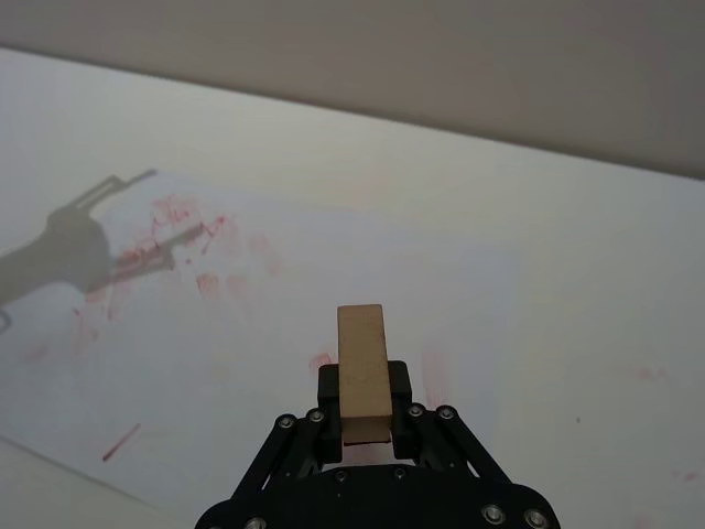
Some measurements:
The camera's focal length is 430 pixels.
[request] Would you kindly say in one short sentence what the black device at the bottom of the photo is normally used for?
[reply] It is normally used for gripping and holding objects.
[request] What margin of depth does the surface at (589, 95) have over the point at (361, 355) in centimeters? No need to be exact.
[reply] approximately 17cm
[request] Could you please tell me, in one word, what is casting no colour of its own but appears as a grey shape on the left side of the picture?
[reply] Shadow
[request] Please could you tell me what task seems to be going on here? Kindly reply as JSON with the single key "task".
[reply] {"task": "holding a wooden block over a white sheet with red marks"}
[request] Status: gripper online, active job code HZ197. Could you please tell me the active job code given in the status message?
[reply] Job code HZ197
